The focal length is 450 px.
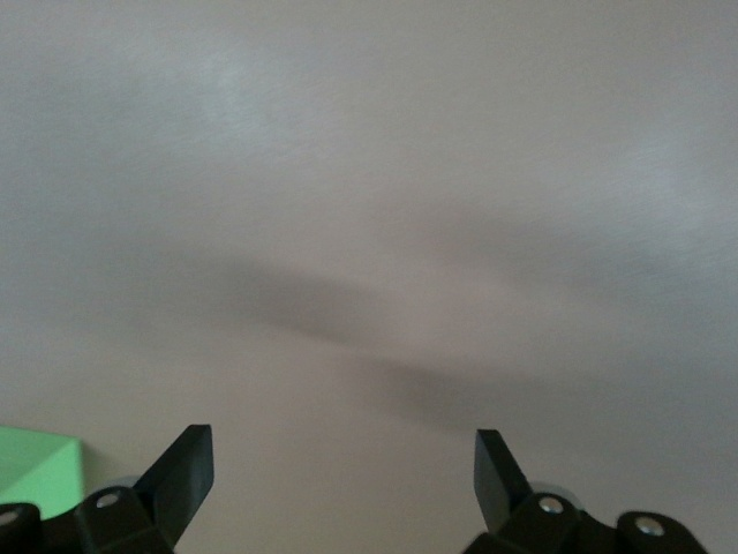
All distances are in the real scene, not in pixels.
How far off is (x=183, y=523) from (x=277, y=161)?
0.552 ft

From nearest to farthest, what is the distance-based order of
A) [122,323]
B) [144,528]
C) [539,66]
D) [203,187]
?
1. [144,528]
2. [539,66]
3. [203,187]
4. [122,323]

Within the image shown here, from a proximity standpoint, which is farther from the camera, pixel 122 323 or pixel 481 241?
pixel 122 323

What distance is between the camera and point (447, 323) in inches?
9.56

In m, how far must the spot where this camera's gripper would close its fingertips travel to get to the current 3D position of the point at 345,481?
0.123

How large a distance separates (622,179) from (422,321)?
0.122 metres

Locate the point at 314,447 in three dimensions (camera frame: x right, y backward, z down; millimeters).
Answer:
(-35, -268, 99)

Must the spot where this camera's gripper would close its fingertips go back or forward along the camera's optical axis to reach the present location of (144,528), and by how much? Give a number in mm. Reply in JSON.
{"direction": "back", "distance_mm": 75}

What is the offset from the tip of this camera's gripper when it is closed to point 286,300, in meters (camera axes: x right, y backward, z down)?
(-0.037, -0.084, -0.052)

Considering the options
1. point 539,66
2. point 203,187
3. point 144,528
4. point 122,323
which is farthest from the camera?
point 122,323

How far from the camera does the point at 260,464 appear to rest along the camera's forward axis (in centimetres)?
27.5

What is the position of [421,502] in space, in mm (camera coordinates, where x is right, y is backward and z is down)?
(30, -270, 134)

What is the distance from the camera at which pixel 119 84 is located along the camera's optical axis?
23.0 cm

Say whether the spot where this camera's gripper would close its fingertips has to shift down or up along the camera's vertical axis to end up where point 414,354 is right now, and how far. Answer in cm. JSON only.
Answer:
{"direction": "up", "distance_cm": 2.2}

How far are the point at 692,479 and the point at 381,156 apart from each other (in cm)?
24.9

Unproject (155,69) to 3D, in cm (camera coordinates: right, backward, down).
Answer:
(-11.1, -22.7, -10.9)

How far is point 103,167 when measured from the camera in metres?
0.241

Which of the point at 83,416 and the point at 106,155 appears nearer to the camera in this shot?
the point at 106,155

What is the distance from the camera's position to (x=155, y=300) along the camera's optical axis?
25.6cm

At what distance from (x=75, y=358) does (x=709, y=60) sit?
37.2 centimetres

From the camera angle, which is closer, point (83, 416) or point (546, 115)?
point (546, 115)

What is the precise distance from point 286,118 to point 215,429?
18.7 centimetres

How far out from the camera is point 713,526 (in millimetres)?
255

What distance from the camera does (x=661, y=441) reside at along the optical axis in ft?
0.809

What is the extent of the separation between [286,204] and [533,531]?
0.188m

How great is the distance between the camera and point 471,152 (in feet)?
0.728

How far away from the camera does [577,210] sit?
0.732 ft
